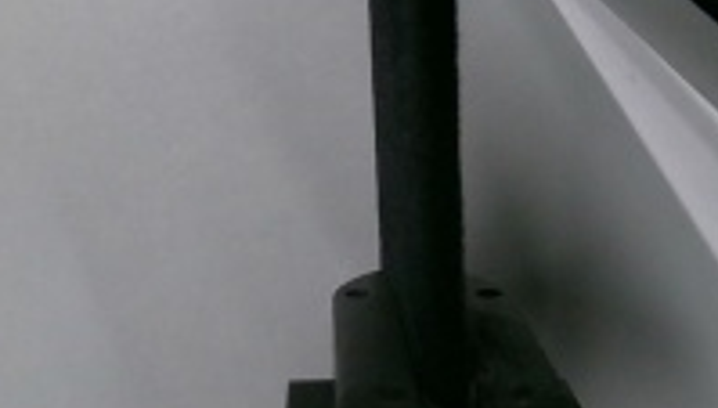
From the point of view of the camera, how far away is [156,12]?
167 millimetres

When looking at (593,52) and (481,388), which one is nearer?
(481,388)

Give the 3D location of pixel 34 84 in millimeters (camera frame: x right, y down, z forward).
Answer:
(-66, -24, 160)

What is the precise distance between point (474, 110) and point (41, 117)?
3.42 inches

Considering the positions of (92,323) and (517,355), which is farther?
(92,323)

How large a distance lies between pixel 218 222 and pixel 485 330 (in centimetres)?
7.4

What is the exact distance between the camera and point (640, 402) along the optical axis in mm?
141

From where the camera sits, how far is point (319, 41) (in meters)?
0.166

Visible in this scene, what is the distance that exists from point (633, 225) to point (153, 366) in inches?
3.76

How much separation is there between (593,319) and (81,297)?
0.096m

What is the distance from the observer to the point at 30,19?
16.5cm

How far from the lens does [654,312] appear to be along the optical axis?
0.483ft

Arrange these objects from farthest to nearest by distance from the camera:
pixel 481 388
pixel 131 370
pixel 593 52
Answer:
pixel 593 52 → pixel 131 370 → pixel 481 388

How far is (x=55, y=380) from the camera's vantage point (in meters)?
0.139

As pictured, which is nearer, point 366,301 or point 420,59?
point 420,59

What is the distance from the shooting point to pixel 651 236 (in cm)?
15.3

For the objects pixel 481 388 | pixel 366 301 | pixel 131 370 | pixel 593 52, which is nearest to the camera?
pixel 481 388

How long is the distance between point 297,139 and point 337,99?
12mm

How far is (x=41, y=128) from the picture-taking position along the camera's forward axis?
15.7 centimetres

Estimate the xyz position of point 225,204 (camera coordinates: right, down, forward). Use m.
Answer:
(-0.026, 0.000, 0.152)

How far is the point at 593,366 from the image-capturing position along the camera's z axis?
143 mm

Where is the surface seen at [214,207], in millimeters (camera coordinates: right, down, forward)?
(-28, 1, 152)
